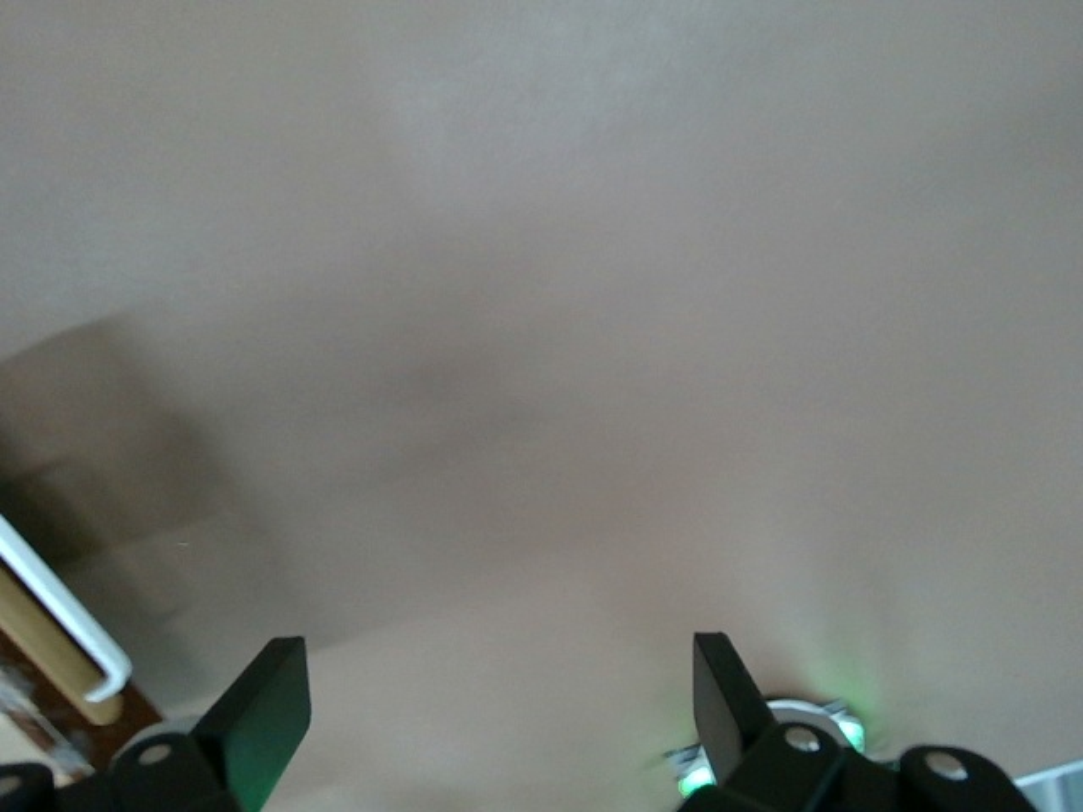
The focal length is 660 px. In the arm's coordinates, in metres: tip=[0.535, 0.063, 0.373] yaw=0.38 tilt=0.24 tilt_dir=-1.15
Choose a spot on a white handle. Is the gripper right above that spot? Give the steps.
White handle: at (60, 616)
Where the gripper would land: (521, 314)
Error right in the picture ≈ -0.314 m
Error up in the picture ≈ -0.167 m
Picture right, in the arm's axes = (cos(yaw), sin(yaw)) = (cos(0.38), sin(0.38)) = (0.929, 0.371)
Picture up, in the arm's axes = (-sin(yaw), cos(yaw)) = (-0.371, 0.929)
Move = error right * picture right + error up * picture up = -0.314 * (0.929, 0.371) + (-0.167) * (-0.371, 0.929) = (-0.230, -0.272) m
Goal = tip + move = (0.535, 0.063) + (-0.230, -0.272) = (0.305, -0.209) m
Length of the move = sqrt((-0.230)^2 + (-0.272)^2) = 0.356 m
Lined up (within 0.02 m)? 0.356 >= 0.02, so no
